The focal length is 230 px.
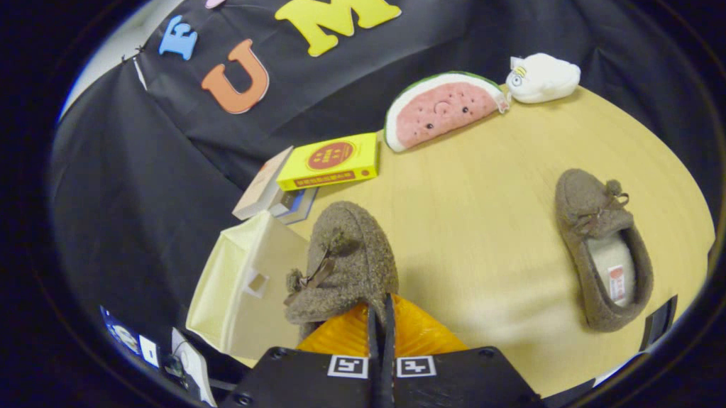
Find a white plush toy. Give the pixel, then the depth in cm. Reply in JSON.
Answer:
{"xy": [542, 77], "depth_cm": 29.9}

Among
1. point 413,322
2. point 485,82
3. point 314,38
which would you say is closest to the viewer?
point 413,322

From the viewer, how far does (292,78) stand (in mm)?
693

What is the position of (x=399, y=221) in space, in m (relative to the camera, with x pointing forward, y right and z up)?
(0.392, 0.063, -0.034)

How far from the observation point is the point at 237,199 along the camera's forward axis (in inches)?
41.64

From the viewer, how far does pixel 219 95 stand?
0.739 metres

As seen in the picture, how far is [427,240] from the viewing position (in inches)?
12.99

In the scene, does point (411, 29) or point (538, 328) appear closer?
point (538, 328)

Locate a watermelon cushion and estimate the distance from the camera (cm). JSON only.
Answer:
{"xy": [441, 109], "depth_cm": 43.8}

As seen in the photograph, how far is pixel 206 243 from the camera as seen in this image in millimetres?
900

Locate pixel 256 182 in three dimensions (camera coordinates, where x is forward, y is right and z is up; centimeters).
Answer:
(73.8, -37.6, 8.0)

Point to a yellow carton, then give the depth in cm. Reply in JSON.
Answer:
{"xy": [331, 161], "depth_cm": 57.4}

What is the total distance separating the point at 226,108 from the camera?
0.792 meters

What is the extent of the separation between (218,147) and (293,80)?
1.803ft

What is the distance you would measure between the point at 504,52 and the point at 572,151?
56.3cm

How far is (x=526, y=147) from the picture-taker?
13.11 inches

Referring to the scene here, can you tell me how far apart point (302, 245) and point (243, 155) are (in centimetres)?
81.8

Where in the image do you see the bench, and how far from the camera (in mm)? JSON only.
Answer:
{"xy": [483, 233], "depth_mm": 281}

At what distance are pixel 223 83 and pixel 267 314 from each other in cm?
98.8

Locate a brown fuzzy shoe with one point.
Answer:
(345, 262)

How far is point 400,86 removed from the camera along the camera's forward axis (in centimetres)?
68.1

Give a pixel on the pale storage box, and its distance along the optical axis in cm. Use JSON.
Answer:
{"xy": [242, 287], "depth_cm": 25.5}

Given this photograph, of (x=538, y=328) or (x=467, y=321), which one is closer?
(x=538, y=328)
